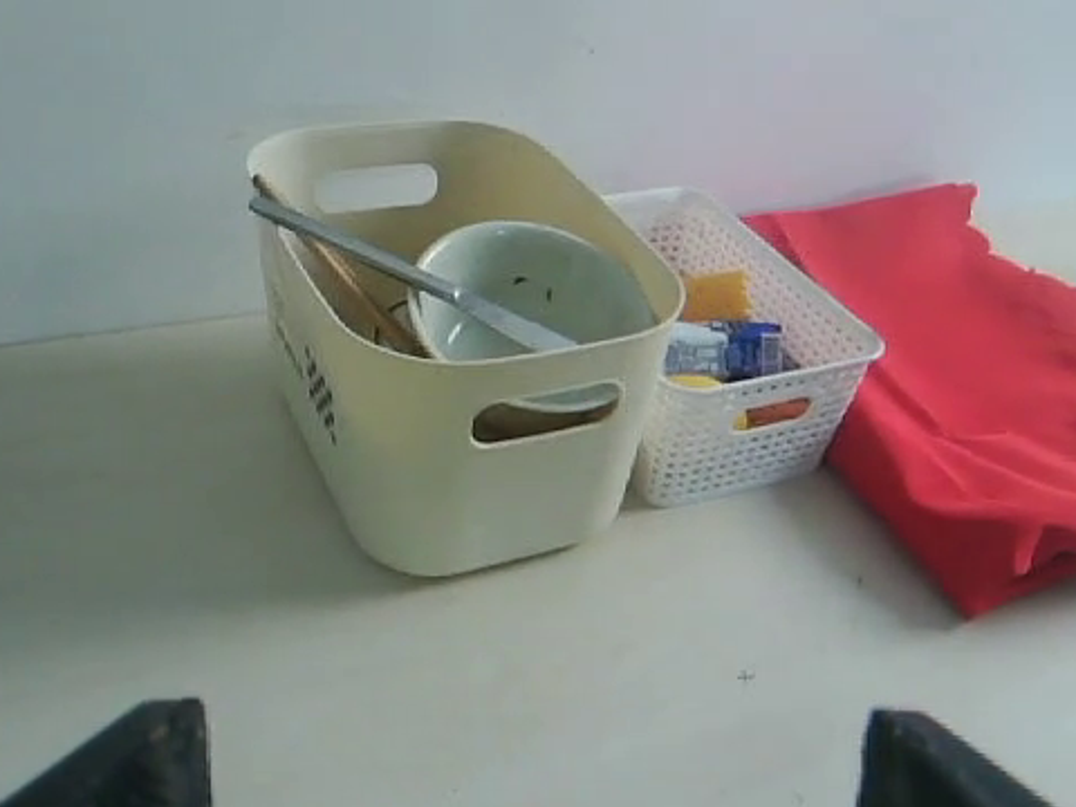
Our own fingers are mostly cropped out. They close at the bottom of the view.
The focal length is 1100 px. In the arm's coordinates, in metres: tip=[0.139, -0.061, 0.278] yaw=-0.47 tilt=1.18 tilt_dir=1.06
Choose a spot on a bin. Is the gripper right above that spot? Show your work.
Bin: at (418, 460)
Where the gripper would land: below the image
Offset right in the image ≈ -0.033 m
Offset up in the image ≈ 0.307 m
Image right, in the arm's axes = (cos(yaw), sin(yaw)) = (cos(-0.47), sin(-0.47)) = (0.892, -0.453)
Image up, in the arm's axes = (-sin(yaw), cos(yaw)) = (0.453, 0.892)
Move = offset right × image right + offset up × image up = -0.033 × (0.892, -0.453) + 0.307 × (0.453, 0.892) = (0.110, 0.289) m
Goal = tip + move = (0.139, -0.061) + (0.110, 0.289) = (0.249, 0.228) m
Length of the move = √(0.110² + 0.289²) = 0.309 m
Lined up (within 0.02 m)? 0.309 ≥ 0.02, so no
